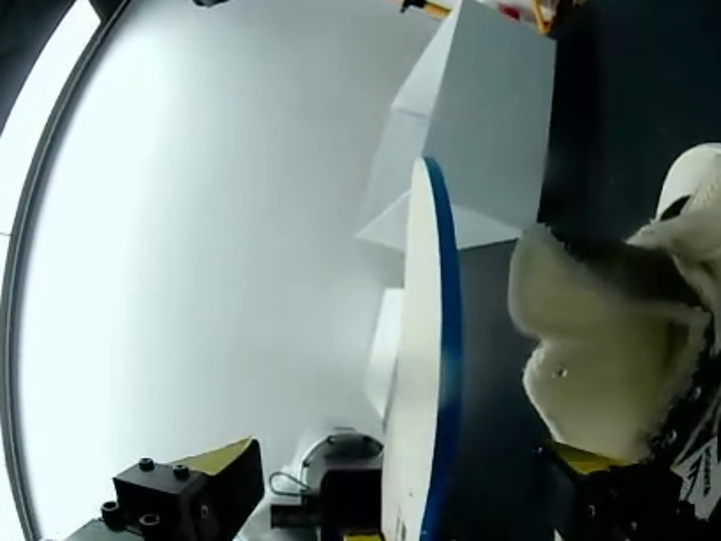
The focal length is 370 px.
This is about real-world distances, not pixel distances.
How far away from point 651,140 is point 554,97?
7.45 inches

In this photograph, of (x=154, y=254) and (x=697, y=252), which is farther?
(x=154, y=254)

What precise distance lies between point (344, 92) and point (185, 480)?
5.646 feet

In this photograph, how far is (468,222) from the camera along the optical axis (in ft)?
1.323

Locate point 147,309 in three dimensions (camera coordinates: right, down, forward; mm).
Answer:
(-953, 142, 1458)

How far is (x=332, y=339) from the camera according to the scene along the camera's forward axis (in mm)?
1561

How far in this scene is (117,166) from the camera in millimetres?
1462

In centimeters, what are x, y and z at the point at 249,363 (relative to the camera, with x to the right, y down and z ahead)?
(-47.9, 38.4, 150.3)

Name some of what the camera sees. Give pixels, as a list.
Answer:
- insole (425,376)

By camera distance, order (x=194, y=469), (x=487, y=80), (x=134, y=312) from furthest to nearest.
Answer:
1. (x=134, y=312)
2. (x=487, y=80)
3. (x=194, y=469)

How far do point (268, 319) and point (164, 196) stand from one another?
2.419 feet

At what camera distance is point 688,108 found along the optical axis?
177 millimetres

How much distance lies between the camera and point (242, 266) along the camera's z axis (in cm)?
151.8

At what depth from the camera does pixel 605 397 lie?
0.152 m

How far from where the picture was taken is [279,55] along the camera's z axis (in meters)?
1.540

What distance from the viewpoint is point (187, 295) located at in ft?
4.870

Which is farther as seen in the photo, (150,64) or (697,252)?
(150,64)

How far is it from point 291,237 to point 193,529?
1.510 metres
